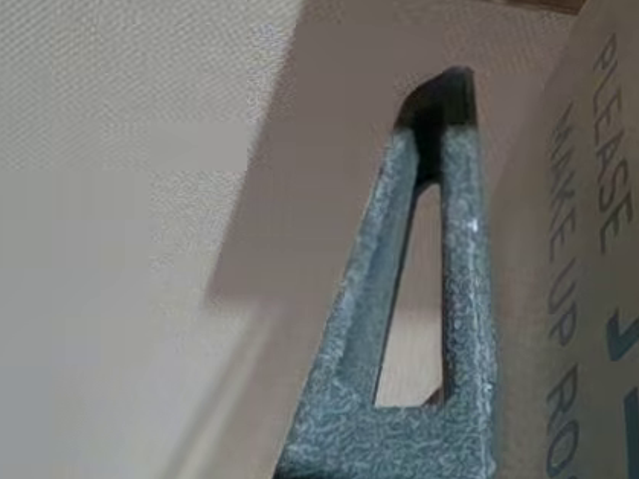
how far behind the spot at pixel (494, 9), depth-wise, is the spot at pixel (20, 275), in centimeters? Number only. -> 9.2
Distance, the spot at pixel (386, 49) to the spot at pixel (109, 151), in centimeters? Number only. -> 7.3
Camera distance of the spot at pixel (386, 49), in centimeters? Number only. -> 21.5
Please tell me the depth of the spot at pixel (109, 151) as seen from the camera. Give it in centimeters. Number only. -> 24.4
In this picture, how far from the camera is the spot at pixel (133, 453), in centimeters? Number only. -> 43.9
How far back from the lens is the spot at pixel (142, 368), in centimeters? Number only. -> 36.1
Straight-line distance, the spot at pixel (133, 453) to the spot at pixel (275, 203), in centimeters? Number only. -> 20.6
